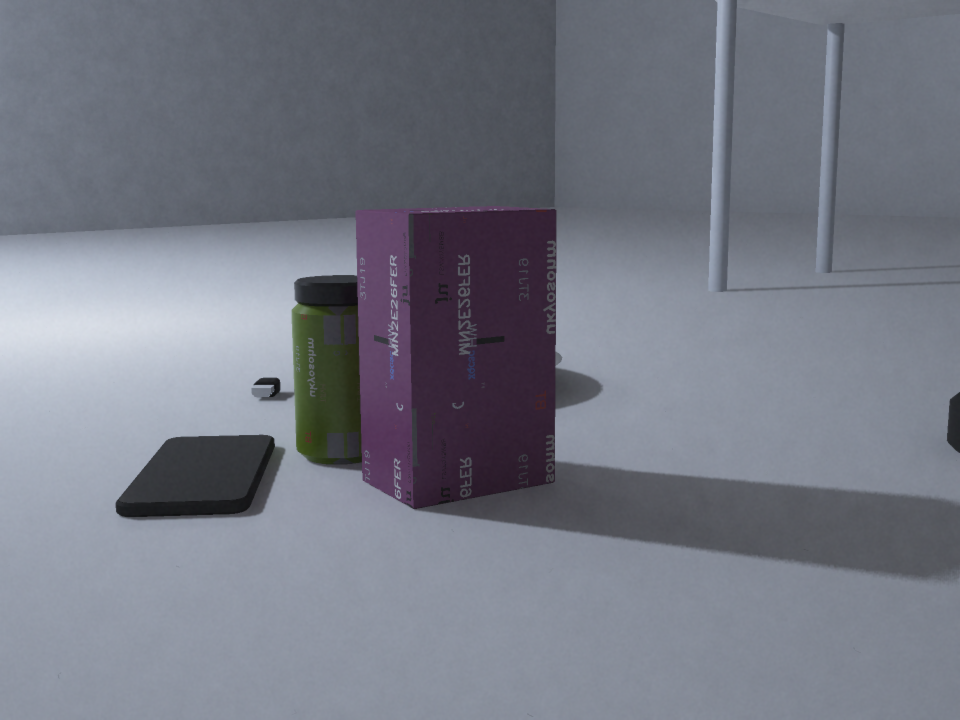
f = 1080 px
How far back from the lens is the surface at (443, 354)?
~60.9 cm

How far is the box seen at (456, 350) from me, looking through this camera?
~61.3 cm

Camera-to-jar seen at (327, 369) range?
~69.0 cm

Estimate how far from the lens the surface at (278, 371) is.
~103.1 cm

